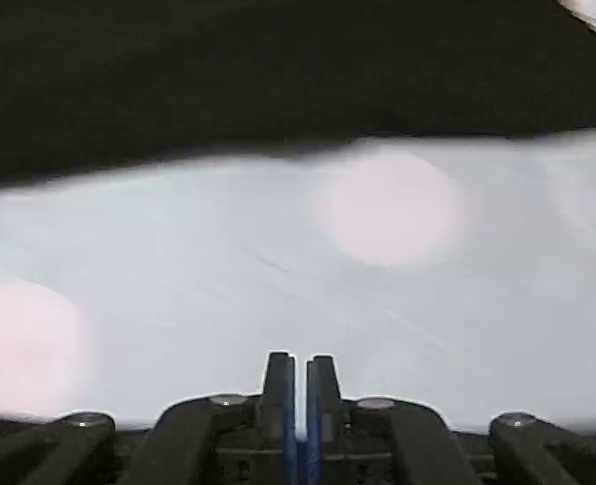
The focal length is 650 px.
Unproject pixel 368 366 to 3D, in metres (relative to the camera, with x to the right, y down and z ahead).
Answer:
(0.028, 0.049, 0.255)

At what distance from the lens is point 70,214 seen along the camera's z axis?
28.1 centimetres

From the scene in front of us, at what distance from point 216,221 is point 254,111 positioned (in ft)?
0.215

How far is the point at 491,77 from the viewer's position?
368 mm

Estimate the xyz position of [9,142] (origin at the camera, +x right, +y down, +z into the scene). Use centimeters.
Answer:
(-13.6, -4.6, 28.5)

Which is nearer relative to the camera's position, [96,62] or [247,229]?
[247,229]

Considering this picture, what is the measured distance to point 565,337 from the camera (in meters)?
0.274

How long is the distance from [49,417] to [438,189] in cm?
20.7

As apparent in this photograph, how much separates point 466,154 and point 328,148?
0.244ft

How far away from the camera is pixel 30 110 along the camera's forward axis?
0.299m

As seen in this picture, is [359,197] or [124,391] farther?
[359,197]

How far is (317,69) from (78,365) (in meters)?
0.200

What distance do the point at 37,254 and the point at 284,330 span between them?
4.35 inches

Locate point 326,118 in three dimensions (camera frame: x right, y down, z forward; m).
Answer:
(0.014, -0.062, 0.325)

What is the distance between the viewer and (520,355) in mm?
266

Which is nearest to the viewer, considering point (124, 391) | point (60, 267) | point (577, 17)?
point (124, 391)

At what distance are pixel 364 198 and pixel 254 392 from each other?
4.35 inches

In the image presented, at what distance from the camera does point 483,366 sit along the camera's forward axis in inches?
10.28

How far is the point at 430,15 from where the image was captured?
0.394 metres

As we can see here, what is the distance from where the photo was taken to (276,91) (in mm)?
330

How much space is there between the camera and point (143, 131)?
11.92 inches

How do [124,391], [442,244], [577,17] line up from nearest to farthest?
[124,391] → [442,244] → [577,17]

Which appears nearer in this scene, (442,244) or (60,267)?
(60,267)
